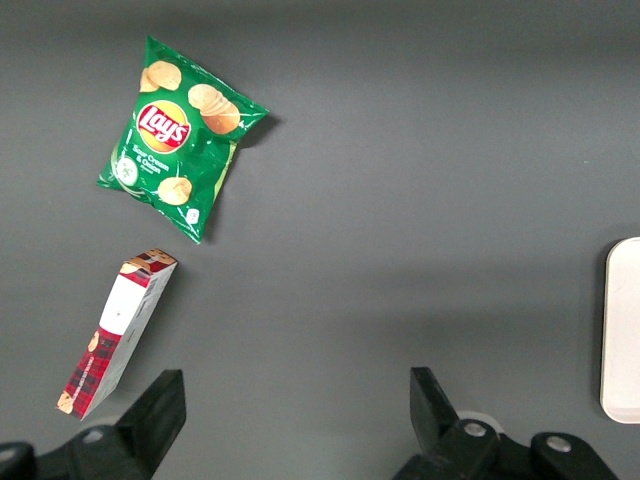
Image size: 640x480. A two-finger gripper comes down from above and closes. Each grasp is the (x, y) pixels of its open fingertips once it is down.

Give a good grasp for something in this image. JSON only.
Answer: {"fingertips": [[92, 327], [138, 347]]}

